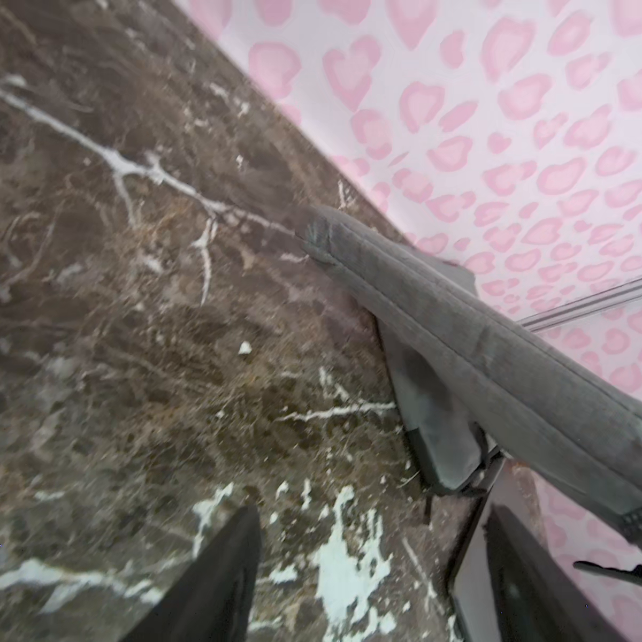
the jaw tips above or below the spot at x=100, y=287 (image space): Below.
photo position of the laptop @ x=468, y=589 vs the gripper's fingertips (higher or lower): Lower.
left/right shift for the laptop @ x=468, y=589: Right: 4.3 inches.
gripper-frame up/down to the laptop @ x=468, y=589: Down: 13.7 inches.
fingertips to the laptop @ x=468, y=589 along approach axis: 6.7 inches.
